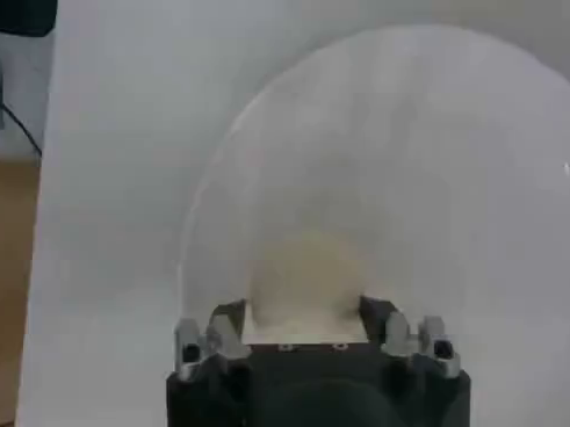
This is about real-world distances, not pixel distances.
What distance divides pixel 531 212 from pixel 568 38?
4.94 inches

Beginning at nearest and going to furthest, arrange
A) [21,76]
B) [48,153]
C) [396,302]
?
[48,153] < [396,302] < [21,76]

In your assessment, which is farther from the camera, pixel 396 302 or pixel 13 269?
pixel 13 269

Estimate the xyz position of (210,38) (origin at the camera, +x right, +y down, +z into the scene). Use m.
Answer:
(-0.045, -0.105, 0.232)

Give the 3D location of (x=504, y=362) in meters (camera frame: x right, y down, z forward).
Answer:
(0.154, 0.105, 0.265)

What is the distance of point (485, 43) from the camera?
249 mm

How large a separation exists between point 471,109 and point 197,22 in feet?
0.597

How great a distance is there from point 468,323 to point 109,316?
23.3cm

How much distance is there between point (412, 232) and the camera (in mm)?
252

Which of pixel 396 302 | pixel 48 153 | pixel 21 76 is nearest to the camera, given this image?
pixel 48 153

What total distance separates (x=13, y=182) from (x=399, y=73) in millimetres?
792

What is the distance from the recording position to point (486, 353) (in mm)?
263

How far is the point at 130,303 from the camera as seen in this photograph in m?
0.229

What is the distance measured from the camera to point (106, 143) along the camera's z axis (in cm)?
22.5

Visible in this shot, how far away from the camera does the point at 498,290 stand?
0.862 feet

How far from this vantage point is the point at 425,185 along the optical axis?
0.252 m

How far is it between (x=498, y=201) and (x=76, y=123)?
0.273 metres

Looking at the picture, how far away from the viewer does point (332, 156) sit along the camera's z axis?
0.241m

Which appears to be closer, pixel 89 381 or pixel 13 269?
pixel 89 381

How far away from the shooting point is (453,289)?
25.8 cm

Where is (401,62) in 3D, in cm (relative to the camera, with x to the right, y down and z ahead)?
(7.2, -9.4, 24.0)

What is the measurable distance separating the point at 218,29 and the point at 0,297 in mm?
788

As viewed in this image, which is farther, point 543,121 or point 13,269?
point 13,269
